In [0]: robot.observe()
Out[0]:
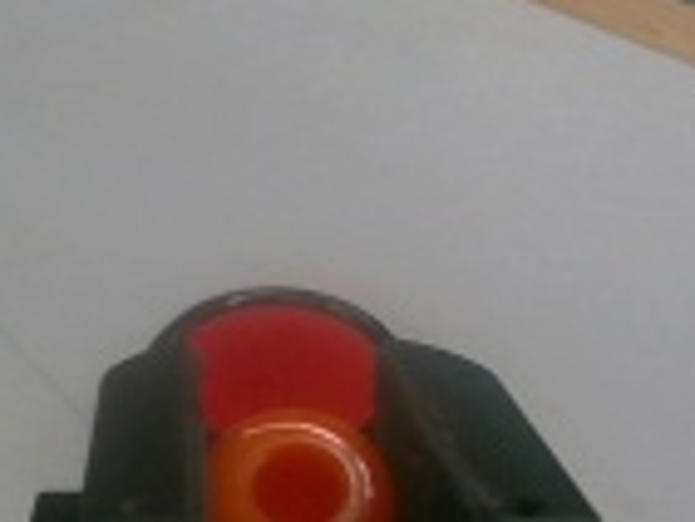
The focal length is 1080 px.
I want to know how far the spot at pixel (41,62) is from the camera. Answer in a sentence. The spot at pixel (41,62) has a depth from the camera of 43.0 centimeters.
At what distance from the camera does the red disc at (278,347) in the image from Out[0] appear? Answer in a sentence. The depth of the red disc at (278,347) in the image from Out[0] is 27.2 centimeters.
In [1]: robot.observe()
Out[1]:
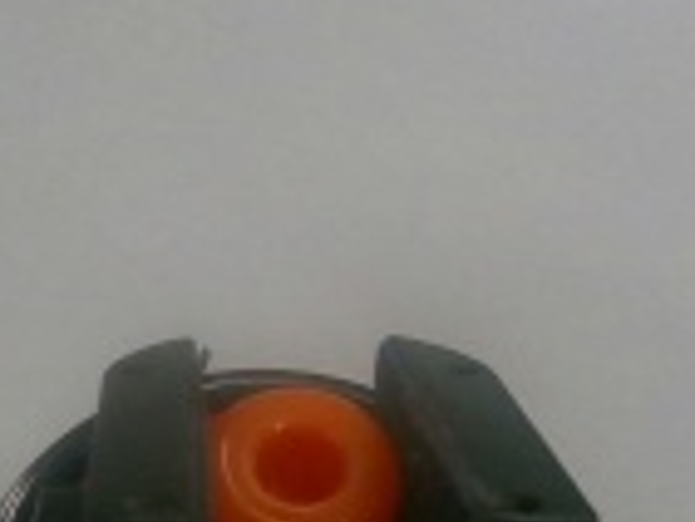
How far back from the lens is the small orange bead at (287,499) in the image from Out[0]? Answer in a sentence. The camera sees the small orange bead at (287,499) in the image from Out[0] at a depth of 9.2 centimeters.
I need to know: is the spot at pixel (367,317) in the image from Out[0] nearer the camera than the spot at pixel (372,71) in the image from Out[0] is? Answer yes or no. yes
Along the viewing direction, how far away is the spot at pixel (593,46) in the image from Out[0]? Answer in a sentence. The estimated depth of the spot at pixel (593,46) in the image from Out[0] from the camera is 46.7 centimeters.
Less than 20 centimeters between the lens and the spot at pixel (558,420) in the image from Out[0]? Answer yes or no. no
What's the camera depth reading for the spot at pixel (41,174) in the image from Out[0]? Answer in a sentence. The estimated depth of the spot at pixel (41,174) in the image from Out[0] from the camera is 36.1 centimeters.
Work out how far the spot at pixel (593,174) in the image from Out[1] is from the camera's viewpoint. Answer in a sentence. The depth of the spot at pixel (593,174) in the image from Out[1] is 19.4 centimeters.
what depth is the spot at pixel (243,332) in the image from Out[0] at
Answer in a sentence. In camera coordinates, the spot at pixel (243,332) in the image from Out[0] has a depth of 27.3 centimeters.
